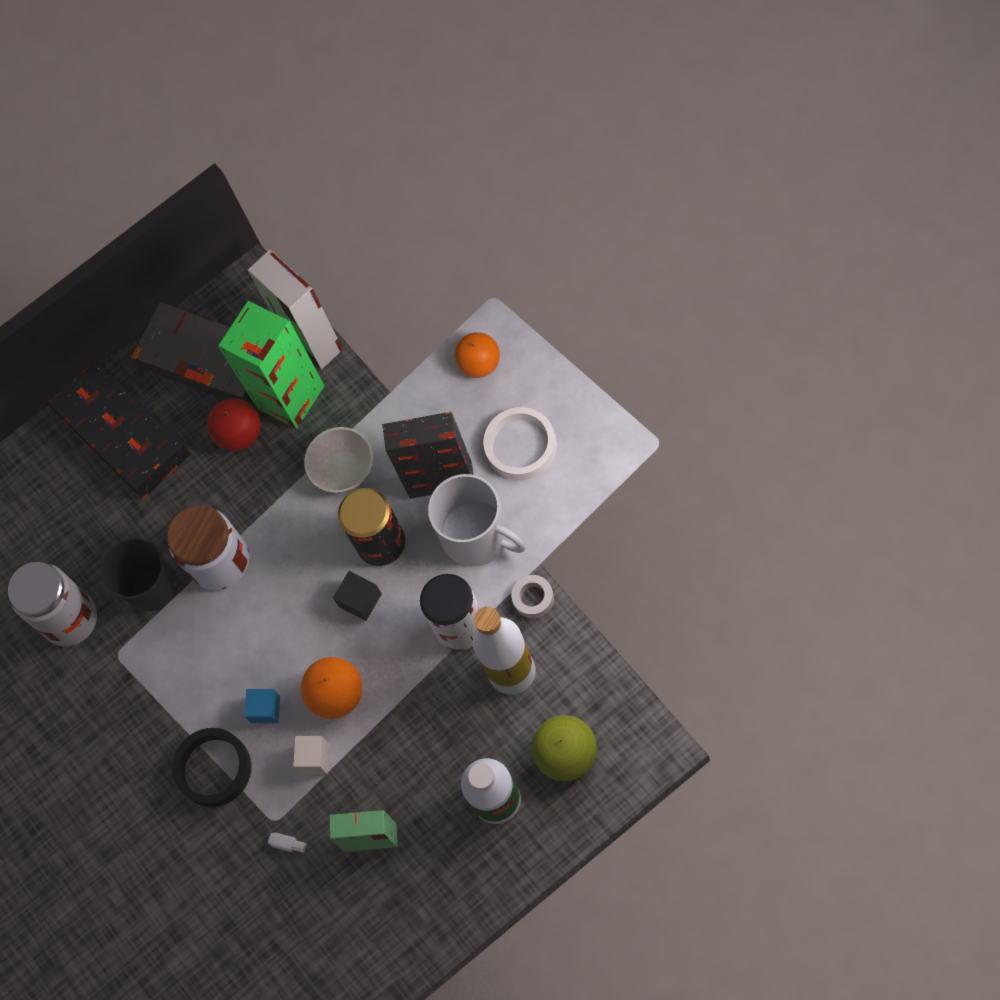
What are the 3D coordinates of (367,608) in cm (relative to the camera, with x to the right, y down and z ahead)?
(-16.9, 13.9, 262.7)

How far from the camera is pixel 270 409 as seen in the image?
273.1 cm

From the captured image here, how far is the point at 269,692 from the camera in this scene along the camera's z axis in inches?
102.02

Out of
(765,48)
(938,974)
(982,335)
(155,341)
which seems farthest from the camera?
(765,48)

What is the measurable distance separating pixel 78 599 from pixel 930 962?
1.54 metres

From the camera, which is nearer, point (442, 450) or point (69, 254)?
point (442, 450)

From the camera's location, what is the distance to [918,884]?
335.5 centimetres

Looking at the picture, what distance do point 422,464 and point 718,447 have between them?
1179mm

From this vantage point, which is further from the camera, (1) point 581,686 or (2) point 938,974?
(2) point 938,974

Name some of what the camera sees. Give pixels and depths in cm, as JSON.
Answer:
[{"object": "box", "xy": [363, 831], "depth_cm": 246.1}, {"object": "bottle", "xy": [491, 791], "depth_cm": 242.8}]

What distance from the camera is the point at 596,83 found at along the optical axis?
395.2 cm

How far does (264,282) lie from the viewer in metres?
2.62

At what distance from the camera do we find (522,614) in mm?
2613

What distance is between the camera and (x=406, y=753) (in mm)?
2577

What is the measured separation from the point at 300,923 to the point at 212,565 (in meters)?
0.46

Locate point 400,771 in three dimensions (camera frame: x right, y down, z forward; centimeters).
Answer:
(-12.4, 33.9, 257.0)

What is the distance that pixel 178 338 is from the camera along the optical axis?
2.78m

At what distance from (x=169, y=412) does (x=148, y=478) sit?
4.50 inches
